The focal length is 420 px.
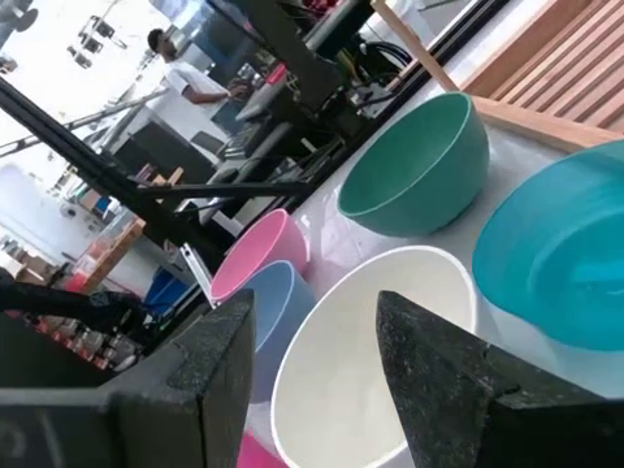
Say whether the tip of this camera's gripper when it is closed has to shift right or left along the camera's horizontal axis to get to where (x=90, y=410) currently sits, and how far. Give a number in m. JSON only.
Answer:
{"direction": "left", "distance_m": 0.020}

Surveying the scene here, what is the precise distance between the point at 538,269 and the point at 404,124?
0.729 ft

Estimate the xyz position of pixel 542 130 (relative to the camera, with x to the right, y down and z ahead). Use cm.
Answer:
(18.0, -8.1, 34.3)

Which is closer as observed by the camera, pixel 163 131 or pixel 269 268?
pixel 269 268

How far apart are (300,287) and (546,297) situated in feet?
0.629

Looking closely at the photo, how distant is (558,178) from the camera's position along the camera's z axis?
0.910 feet

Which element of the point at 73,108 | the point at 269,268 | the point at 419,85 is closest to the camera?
the point at 269,268

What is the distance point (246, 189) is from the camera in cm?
76.1

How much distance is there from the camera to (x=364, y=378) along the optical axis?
0.301m

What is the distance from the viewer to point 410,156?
45.4 centimetres

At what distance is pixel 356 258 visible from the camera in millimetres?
469

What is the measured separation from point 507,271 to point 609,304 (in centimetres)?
5.7

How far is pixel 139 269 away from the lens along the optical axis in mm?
3148

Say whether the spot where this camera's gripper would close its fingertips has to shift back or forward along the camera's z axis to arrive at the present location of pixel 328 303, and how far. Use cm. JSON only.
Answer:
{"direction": "forward", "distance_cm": 20.0}

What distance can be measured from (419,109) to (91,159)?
1.867 feet

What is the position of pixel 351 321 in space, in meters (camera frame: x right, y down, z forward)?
(0.028, 0.063, 0.306)

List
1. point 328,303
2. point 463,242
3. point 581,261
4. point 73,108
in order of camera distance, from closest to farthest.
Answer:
1. point 581,261
2. point 328,303
3. point 463,242
4. point 73,108

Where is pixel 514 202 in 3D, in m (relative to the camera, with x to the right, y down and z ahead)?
(0.129, -0.020, 0.280)

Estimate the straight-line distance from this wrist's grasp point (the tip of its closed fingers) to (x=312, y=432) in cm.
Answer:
20.1

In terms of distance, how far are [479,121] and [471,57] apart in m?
0.313

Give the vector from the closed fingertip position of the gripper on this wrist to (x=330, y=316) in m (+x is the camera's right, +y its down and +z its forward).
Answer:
(0.011, 0.041, 0.200)

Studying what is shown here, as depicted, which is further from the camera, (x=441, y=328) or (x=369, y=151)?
(x=369, y=151)

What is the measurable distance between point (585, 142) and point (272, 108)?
931 mm

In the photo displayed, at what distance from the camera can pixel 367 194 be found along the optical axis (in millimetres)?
447

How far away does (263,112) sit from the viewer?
1191 millimetres

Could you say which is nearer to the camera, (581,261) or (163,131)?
(581,261)

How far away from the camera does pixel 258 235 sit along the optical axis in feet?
1.962
